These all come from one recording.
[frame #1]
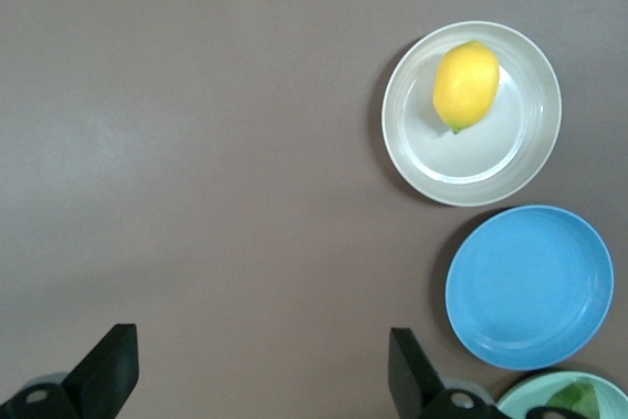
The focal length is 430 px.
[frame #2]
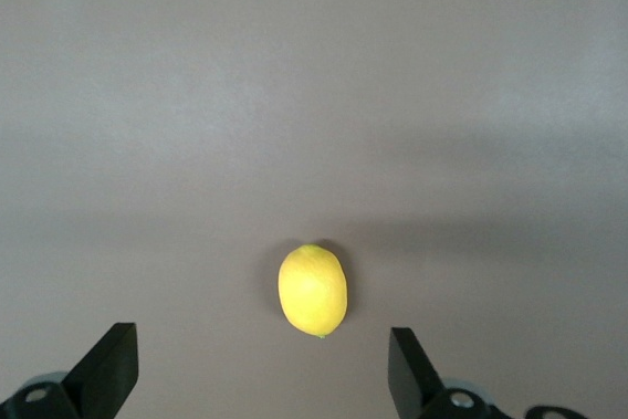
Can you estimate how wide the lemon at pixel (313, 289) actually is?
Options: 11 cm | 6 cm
6 cm

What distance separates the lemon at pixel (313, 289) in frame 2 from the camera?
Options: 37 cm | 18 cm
37 cm

